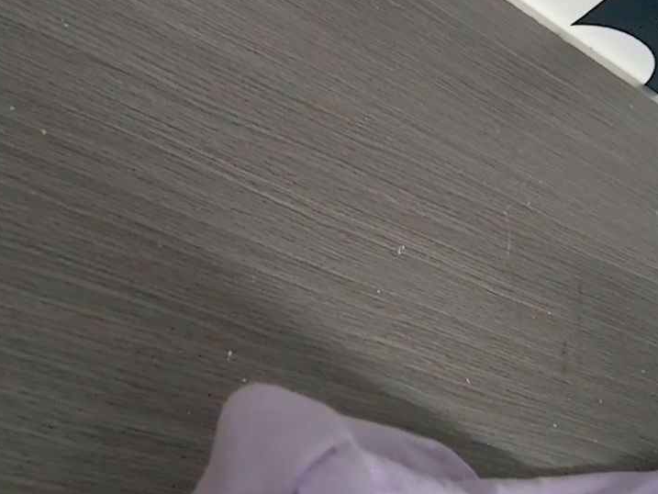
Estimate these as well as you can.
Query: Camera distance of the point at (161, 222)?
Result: Looks like 27.9 cm.
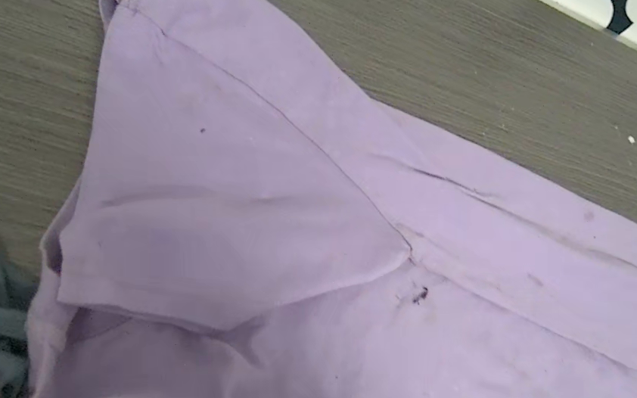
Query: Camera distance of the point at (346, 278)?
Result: Looks like 32.6 cm.
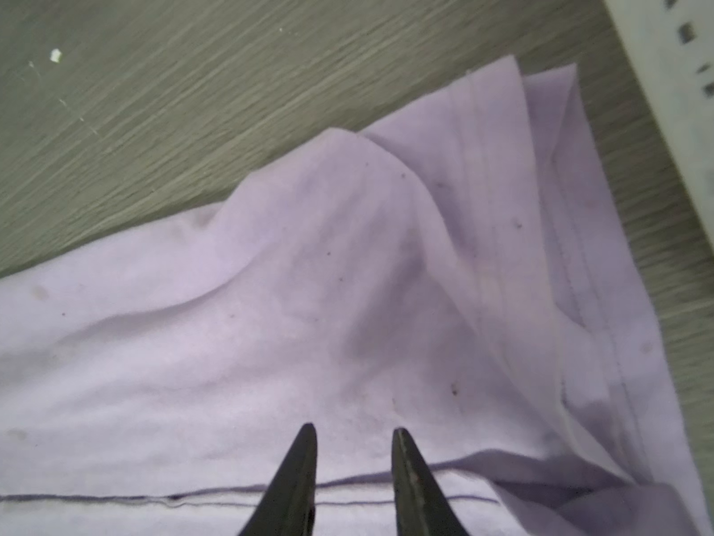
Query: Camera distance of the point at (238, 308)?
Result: Looks like 13.3 cm.
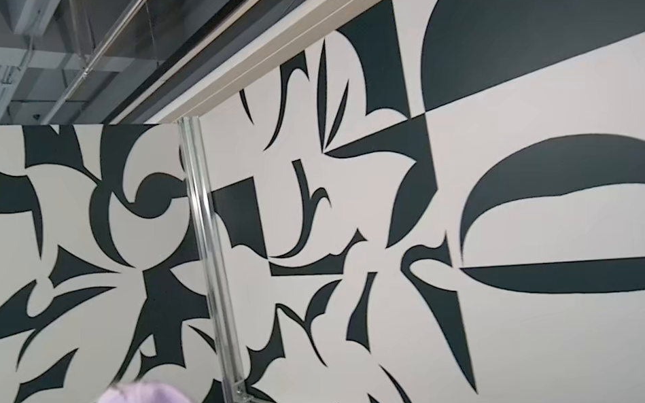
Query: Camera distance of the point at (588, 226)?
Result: Looks like 45.5 cm.
